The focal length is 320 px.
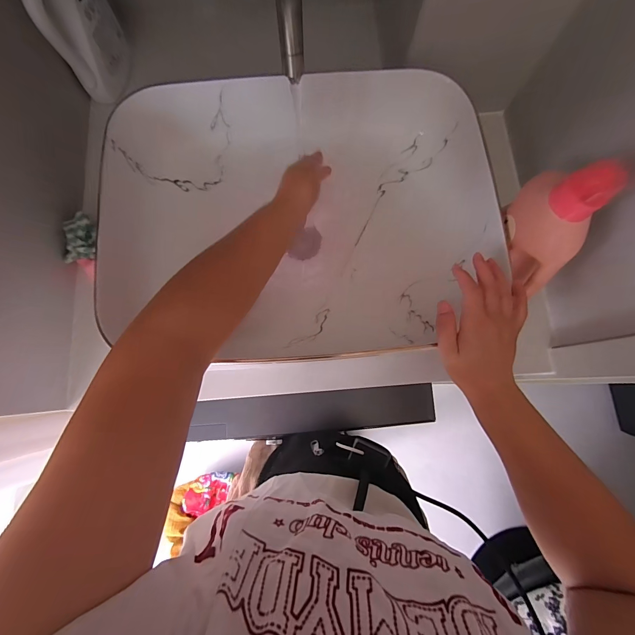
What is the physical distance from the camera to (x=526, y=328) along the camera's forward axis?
562mm

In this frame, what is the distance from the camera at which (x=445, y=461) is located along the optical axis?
1.364m

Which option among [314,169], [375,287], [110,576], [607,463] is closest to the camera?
[110,576]

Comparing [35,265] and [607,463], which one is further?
[607,463]

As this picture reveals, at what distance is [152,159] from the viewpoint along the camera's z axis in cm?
48.4

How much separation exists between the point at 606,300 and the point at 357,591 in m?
0.473

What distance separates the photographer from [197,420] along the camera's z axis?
0.574m

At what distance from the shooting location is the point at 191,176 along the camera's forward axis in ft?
1.709

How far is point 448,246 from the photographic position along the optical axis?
0.477 m

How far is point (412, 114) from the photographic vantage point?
1.634ft

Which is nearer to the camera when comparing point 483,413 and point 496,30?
point 483,413

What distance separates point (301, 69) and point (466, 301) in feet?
1.008

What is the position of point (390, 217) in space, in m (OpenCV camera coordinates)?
(0.115, -0.158, 0.510)

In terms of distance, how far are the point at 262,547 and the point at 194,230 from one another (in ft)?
1.378

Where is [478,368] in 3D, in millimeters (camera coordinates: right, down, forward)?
(172, 54, 345)

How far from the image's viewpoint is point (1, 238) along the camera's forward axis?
52.1cm

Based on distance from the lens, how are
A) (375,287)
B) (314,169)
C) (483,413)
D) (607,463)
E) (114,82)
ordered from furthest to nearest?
(607,463)
(114,82)
(375,287)
(314,169)
(483,413)

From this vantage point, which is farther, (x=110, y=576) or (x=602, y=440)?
(x=602, y=440)

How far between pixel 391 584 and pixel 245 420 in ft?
1.383

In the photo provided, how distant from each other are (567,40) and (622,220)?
0.848ft

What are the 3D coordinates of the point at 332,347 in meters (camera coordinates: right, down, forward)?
(0.021, 0.043, 0.460)

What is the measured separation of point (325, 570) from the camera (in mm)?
229

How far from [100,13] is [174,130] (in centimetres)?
25.2
